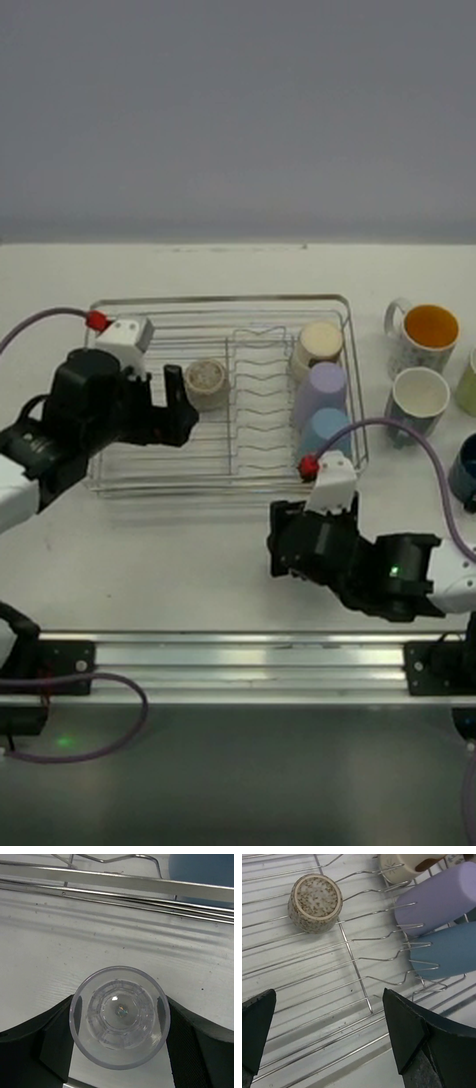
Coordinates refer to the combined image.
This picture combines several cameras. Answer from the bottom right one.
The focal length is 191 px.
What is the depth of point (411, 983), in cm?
34.5
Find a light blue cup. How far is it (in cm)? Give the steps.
Location: (454, 948)
Edges: (446, 928), (459, 974)
Size in the image = sqrt((459 - 446)**2 + (974 - 928)**2) = 48 px
Physical size ~ 6.6 cm
Depth = focal length * physical size / size in the image = 191 * 6.6 / 48 = 26.3 cm
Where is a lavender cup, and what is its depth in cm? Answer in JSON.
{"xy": [442, 897], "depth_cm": 23.8}
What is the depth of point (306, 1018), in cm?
28.5
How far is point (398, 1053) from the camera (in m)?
0.122
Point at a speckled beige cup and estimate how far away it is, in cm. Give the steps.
Location: (316, 902)
Edges: (305, 932), (324, 876)
Size in the image = sqrt((324 - 305)**2 + (932 - 876)**2) = 59 px
Physical size ~ 7.5 cm
Depth = focal length * physical size / size in the image = 191 * 7.5 / 59 = 24.3 cm
